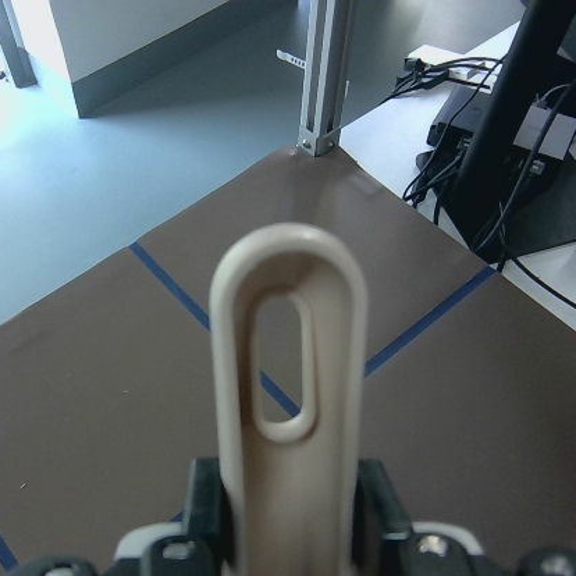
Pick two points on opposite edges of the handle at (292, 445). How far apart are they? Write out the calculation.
Real size ≈ 2.9 cm
Edges: (220, 445), (356, 445)
Size in pixels = 356 - 220 = 136 px
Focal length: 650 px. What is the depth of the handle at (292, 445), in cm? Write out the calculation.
Depth = focal length · real size / size in pixels = 650 · 2.9 / 136 = 13.9 cm
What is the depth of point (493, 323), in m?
0.564
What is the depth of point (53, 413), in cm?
52.8
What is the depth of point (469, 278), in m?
0.588
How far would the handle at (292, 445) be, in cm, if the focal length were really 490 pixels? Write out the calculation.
Depth = focal length · real size / size in pixels = 490 · 2.9 / 136 = 10.4 cm
